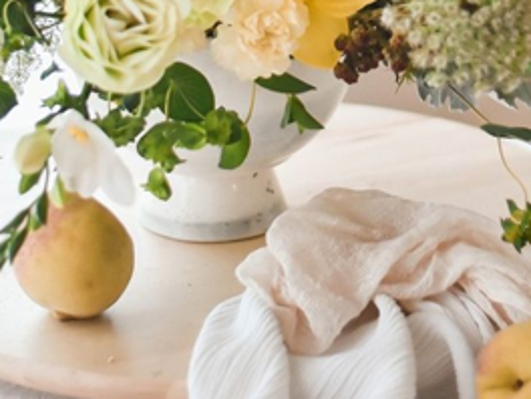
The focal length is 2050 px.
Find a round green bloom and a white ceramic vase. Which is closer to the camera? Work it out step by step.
Round green bloom: at (463, 13), depth: about 110.6 cm
White ceramic vase: at (250, 182), depth: about 138.1 cm
Comparison: 110.6 < 138.1
Closer to the camera: round green bloom
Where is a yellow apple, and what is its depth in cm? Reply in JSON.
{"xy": [77, 260], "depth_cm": 124.1}
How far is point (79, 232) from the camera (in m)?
1.238
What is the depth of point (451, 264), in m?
1.232
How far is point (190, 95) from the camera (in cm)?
116.7
